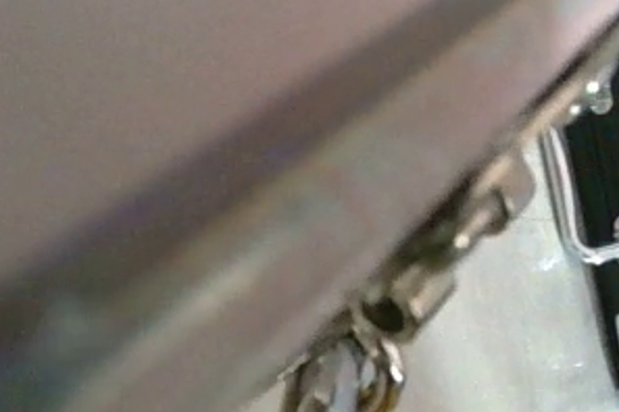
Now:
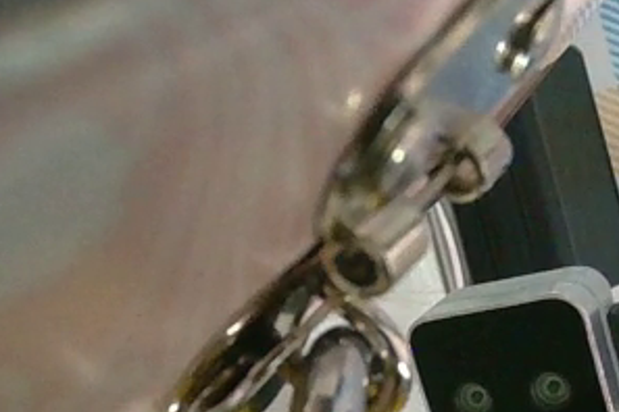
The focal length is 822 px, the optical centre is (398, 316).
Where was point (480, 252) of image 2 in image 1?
[594, 190]
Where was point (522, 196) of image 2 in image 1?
out of view
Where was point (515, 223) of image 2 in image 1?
out of view
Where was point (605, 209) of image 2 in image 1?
out of view
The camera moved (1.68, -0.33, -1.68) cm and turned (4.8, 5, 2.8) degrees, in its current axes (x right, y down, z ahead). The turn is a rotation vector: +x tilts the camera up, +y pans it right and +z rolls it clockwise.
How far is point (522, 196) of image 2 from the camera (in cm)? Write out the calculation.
Match in image 1: out of view, so can't triangulate
Depth by eye ≈ 48.6 cm
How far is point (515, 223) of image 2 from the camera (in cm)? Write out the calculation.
Match in image 1: out of view, so can't triangulate
Depth by eye ≈ 48.9 cm
